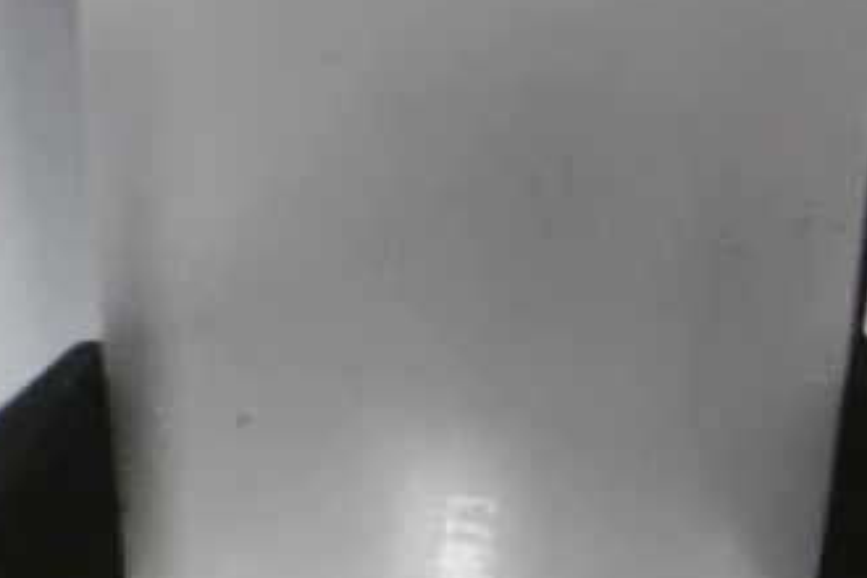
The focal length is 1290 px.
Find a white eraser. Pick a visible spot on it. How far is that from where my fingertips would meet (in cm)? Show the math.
Where the fingertips would meet: pixel (461, 419), depth ≈ 12.1 cm
White eraser: pixel (468, 274), depth ≈ 10.1 cm
Ahead = object depth − fingertip depth = 10.1 − 12.1 = -2.0 cm
Right of the fingertips ≈ 0.1 cm
Down from the fingertips ≈ -1.6 cm
Distance = √(ahead² + right² + down²) = √((-2.0)² + 0.1² + (-1.6)²) = 2.6 cm
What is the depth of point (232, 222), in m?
0.10
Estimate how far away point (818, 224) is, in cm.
10.1
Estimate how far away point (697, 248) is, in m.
0.10
